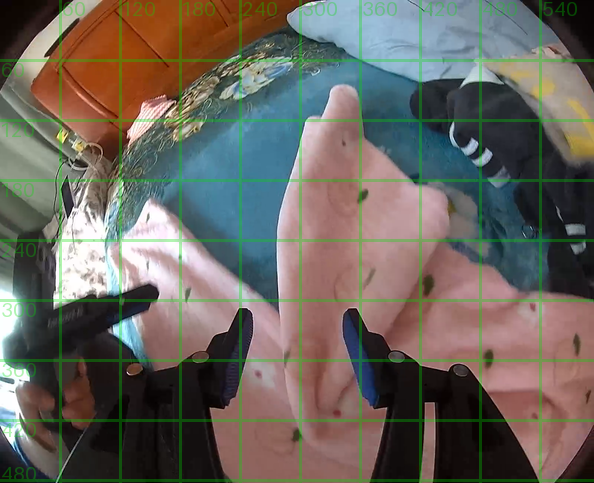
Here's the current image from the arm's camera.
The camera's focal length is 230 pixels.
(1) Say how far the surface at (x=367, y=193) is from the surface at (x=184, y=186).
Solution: Roughly 316 mm in a straight line.
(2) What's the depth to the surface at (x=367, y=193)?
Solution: Roughly 221 mm from the viewpoint.
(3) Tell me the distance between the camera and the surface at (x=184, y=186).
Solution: The camera is 364 mm from the surface at (x=184, y=186).
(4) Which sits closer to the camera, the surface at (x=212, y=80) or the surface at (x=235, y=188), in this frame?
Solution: The surface at (x=235, y=188) is nearer.
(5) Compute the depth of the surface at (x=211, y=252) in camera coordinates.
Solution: Depth: 287 mm.
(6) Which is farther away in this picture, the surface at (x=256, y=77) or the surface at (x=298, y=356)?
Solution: That would be the surface at (x=256, y=77).
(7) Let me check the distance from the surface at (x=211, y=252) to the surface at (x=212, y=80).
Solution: It comes to 616 mm.
